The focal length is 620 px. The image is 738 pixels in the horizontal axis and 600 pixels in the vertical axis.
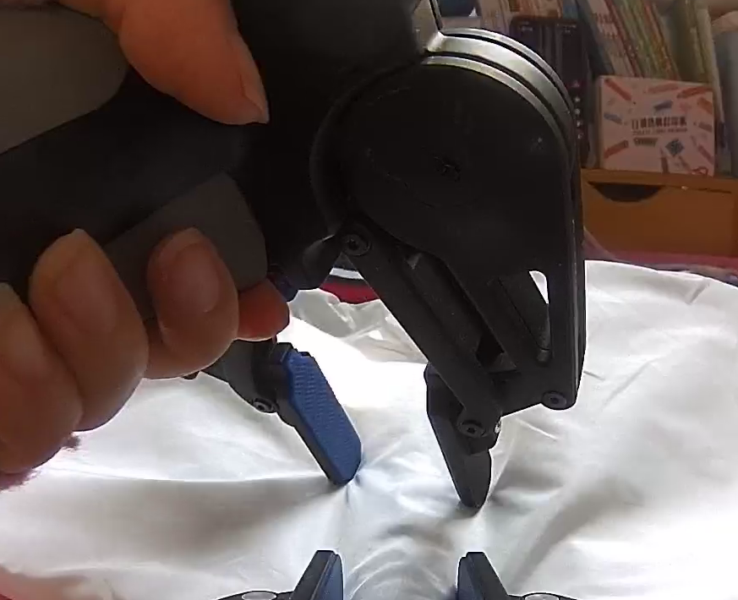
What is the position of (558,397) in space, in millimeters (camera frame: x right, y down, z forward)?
(46, 23, 147)

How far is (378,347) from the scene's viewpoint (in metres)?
0.31

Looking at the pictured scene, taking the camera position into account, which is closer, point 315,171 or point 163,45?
point 163,45

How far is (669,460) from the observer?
18.2cm

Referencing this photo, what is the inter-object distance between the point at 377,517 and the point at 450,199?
0.294 ft

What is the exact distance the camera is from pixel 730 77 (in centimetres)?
56.7

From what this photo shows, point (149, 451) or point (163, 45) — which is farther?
point (149, 451)

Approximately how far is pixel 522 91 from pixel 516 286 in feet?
0.16

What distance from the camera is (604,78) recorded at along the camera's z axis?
0.56 meters

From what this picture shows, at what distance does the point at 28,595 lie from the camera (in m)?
0.14

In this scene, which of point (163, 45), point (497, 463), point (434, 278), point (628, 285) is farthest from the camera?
point (628, 285)

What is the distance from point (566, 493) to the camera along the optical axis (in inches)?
6.79

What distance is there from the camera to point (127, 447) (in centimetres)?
20.7

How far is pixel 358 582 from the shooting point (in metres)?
0.14

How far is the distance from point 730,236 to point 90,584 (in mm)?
620

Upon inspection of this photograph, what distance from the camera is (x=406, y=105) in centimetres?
10.6

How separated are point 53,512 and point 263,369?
0.08 meters

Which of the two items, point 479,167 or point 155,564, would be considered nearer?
point 479,167

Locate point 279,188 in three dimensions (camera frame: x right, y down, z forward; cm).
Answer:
(-1.6, -2.1, 11.5)

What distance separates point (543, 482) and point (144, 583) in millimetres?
117

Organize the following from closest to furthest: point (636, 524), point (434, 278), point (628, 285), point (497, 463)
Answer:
point (434, 278) < point (636, 524) < point (497, 463) < point (628, 285)

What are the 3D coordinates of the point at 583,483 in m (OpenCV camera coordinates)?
(0.064, 0.053, 0.175)
